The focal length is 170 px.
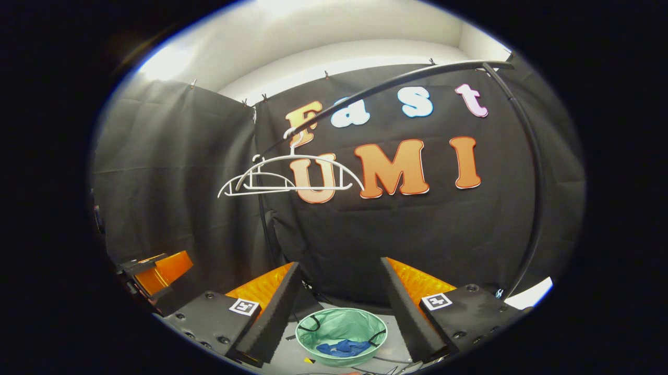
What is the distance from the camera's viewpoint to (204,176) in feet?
2.395

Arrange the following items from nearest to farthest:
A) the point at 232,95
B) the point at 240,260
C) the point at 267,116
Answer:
the point at 240,260, the point at 267,116, the point at 232,95

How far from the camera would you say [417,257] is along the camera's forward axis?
30.57 inches

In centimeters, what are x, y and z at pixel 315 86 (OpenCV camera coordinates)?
(-14.5, -86.0, 97.9)

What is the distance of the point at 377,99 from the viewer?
83.1 cm

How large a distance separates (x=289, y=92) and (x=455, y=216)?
57.50 inches

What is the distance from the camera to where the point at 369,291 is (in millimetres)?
863

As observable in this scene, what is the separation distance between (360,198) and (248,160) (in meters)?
0.831

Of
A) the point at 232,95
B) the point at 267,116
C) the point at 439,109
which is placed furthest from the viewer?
the point at 232,95

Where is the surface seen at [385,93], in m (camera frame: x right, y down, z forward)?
(0.301, -0.666, 0.812)

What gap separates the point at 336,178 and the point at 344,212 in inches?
8.94

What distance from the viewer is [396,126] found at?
801 millimetres

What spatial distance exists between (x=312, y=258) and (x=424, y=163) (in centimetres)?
93.8

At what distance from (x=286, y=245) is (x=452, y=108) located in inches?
58.78

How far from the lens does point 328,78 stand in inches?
37.26

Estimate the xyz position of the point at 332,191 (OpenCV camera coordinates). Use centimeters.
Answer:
(-2.0, 0.0, 96.7)

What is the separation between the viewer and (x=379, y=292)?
84.2 centimetres

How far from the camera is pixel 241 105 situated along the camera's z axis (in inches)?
40.52

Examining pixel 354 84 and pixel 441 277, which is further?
pixel 354 84

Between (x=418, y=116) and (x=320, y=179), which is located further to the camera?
(x=320, y=179)

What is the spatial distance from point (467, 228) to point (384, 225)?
1.578 ft

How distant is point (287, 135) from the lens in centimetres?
44.8

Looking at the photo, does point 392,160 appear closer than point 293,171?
Yes
